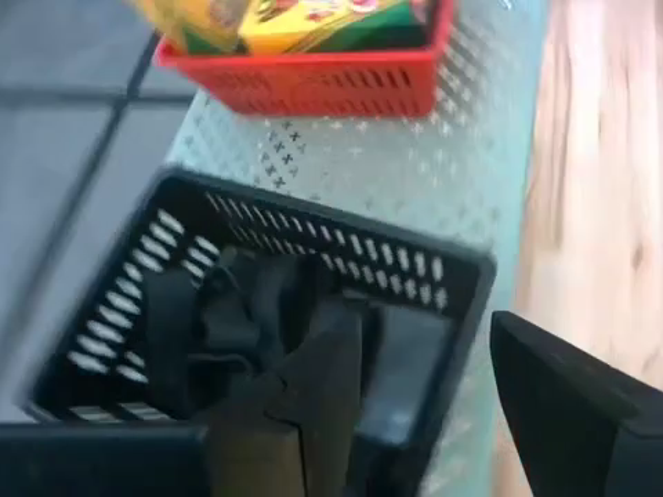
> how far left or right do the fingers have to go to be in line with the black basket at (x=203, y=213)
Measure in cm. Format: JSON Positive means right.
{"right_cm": -10.8}
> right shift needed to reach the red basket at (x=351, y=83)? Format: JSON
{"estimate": false}
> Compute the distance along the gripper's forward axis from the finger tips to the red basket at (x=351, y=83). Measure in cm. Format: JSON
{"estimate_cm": 13.8}
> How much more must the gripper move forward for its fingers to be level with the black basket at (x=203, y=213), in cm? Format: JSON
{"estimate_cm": 13.1}
